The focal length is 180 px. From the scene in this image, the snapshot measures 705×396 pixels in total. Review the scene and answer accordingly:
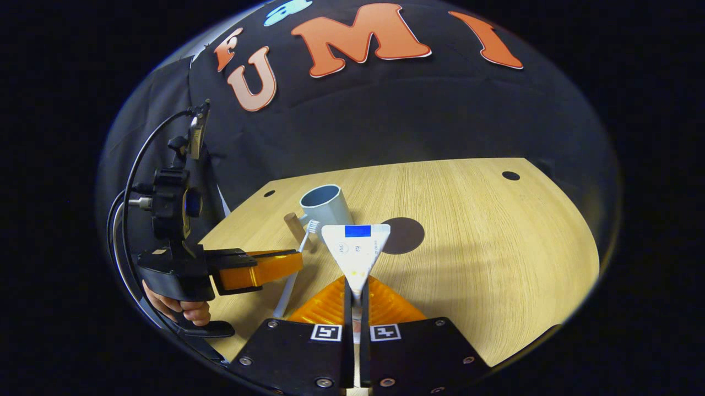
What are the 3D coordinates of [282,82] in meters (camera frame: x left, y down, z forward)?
(0.240, -0.456, 0.412)

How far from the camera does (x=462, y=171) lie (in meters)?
0.400

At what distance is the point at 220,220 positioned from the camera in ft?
2.447

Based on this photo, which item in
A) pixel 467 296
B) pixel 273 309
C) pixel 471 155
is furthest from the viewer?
pixel 471 155

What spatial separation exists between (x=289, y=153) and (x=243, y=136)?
0.848 ft

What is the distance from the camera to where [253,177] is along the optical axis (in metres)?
0.707

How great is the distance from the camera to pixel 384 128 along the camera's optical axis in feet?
1.513

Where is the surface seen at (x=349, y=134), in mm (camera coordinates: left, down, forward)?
(15, -241, 506)

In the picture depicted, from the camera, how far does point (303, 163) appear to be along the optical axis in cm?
63.7

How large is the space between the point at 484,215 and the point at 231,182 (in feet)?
3.103

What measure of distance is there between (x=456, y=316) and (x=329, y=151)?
1.958ft

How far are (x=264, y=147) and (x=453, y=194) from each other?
0.704m

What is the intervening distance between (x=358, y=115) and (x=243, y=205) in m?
0.584

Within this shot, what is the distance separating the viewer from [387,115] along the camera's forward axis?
1.403 ft

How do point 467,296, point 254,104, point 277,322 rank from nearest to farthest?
point 277,322, point 467,296, point 254,104

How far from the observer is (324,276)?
25.3cm

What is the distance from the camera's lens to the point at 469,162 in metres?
0.425

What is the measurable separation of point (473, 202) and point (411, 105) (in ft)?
1.050

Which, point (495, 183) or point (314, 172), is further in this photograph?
point (314, 172)

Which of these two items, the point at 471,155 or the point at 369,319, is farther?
the point at 471,155

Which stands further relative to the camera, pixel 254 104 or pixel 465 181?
pixel 254 104

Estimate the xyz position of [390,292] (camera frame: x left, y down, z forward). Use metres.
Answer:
(-0.026, 0.073, 0.108)

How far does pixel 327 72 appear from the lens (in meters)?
0.366
